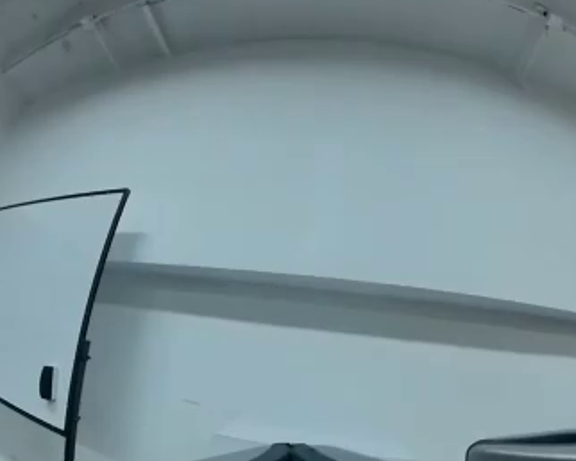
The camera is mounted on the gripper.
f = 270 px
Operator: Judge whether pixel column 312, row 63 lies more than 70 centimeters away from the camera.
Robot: Yes.
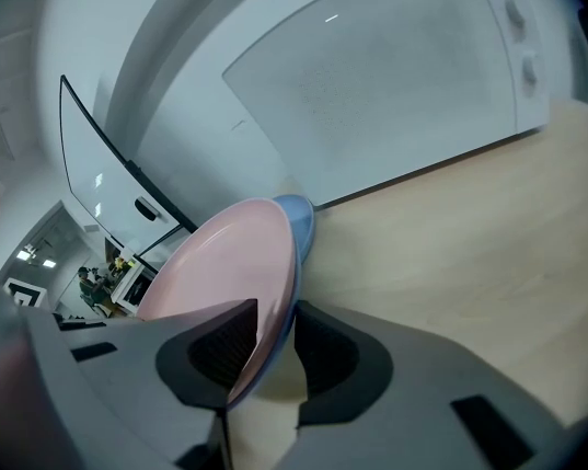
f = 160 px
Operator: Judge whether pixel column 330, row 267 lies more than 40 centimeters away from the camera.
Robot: No.
